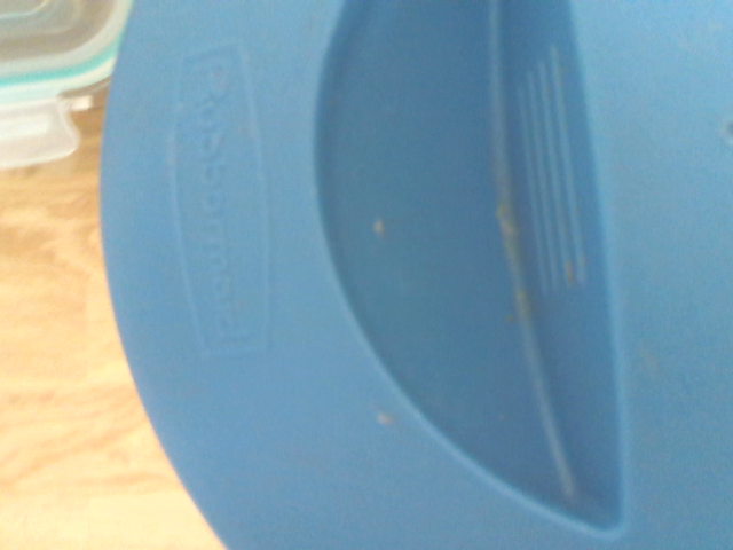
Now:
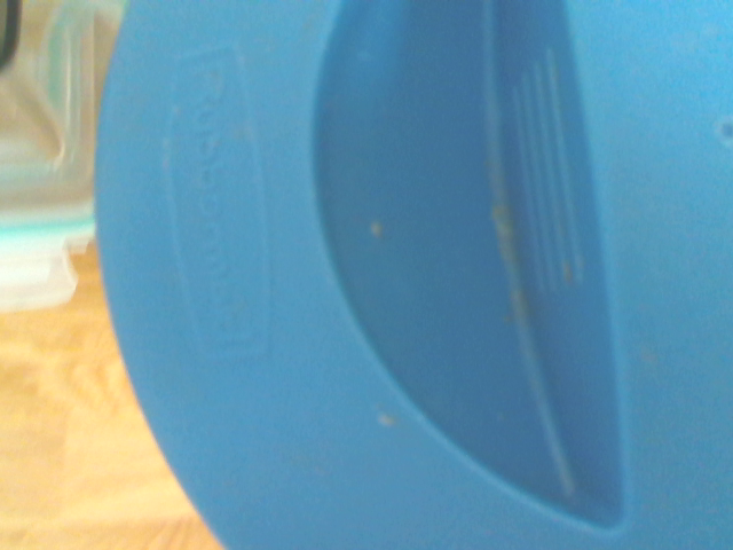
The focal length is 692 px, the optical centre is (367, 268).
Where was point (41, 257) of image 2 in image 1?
[38, 109]
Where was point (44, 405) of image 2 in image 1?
[62, 271]
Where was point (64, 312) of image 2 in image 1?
[76, 177]
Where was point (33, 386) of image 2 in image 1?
[51, 253]
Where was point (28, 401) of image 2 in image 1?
[46, 268]
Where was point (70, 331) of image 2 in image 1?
[83, 197]
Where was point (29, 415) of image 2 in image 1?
[48, 281]
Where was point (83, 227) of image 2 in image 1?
[77, 75]
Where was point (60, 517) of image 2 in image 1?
[85, 379]
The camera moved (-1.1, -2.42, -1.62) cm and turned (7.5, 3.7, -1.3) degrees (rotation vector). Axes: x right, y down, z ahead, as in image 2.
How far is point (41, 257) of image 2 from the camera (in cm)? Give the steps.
In image 1: (38, 109)
Lens distortion: small
With the camera's turn undone = (38, 109) rotated by (-7.5, -3.7, 1.3) degrees = (-8, 191)
Shift in y = 191 - 257 = -66 px
Pixels from centre = 191 - 268 = -77 px
Depth = (focal length · move down - pixels from centre · move ahead) / shift = (692 · (-2.42) - (-77) · (-1.62)) / (-66) = (-1674.64 - 124.74) / (-66) = -1799.38 / (-66) = 27.3 cm
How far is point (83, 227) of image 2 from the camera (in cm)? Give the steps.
In image 1: (77, 75)
Lens distortion: small
With the camera's turn undone = (77, 75) rotated by (-7.5, -3.7, 1.3) degrees = (36, 159)
Shift in y = 159 - 227 = -68 px
Pixels from centre = 159 - 268 = -109 px
Depth = (focal length · move down - pixels from centre · move ahead) / shift = (692 · (-2.42) - (-109) · (-1.62)) / (-68) = (-1674.64 - 176.58) / (-68) = -1851.22 / (-68) = 27.2 cm
